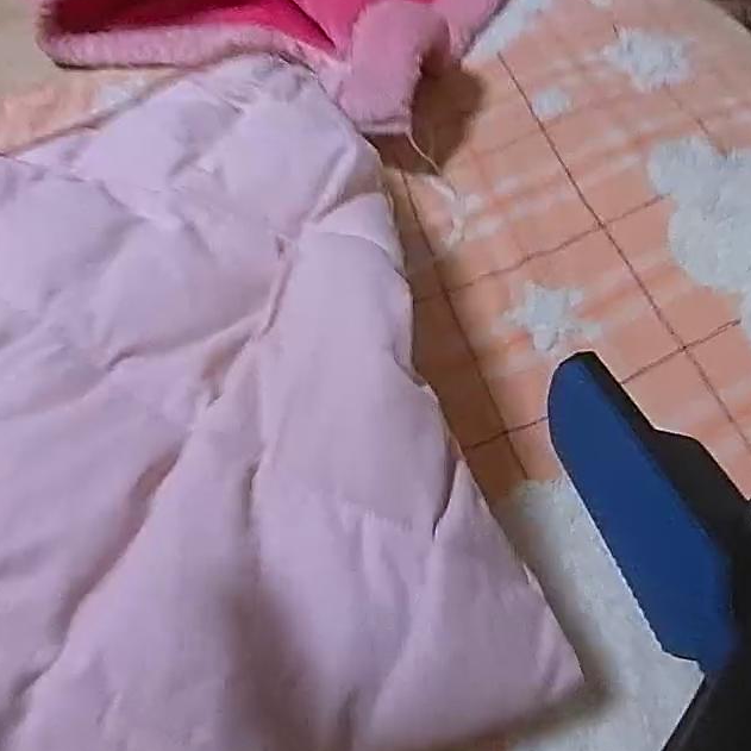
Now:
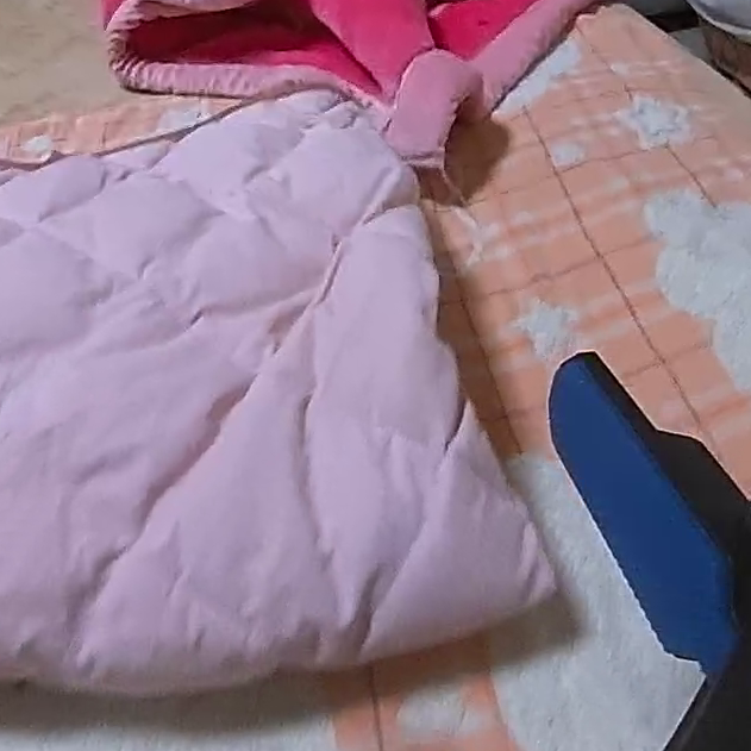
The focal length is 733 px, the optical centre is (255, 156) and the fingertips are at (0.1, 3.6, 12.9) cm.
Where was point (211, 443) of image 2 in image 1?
[140, 528]
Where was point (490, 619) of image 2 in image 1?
[503, 721]
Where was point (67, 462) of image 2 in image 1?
out of view
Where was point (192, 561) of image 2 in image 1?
[124, 683]
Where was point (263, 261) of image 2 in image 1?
[193, 281]
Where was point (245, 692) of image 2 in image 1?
out of view
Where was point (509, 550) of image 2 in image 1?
[523, 649]
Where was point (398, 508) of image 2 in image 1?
[375, 615]
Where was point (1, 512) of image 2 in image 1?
out of view
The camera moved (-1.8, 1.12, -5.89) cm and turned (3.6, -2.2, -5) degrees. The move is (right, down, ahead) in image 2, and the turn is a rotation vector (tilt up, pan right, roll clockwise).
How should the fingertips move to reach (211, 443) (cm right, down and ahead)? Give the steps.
In image 1: (140, 528)
Lens distortion: too large to triangulate
Depth ~ 21.4 cm
Right of the camera ~ -1.4 cm
Down from the camera ~ 8.9 cm
From the fingertips = (right, down, depth) - fingertips = (-1.4, 8.9, 21.4) - (0.1, 3.6, 12.9) = (-1.5, 5.3, 8.5) cm
If I closed now, would that point be between the fingertips? no
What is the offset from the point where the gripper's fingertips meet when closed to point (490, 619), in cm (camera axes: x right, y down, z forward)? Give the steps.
In image 1: (503, 721)
Lens distortion: too large to triangulate
Depth ~ 18.2 cm
Right of the camera ~ 7.2 cm
Down from the camera ~ 14.1 cm
From the fingertips = (right, down, depth) - fingertips = (7.2, 14.1, 18.2) - (0.1, 3.6, 12.9) = (7.1, 10.5, 5.3) cm
If I closed now, would that point be between the fingertips? no
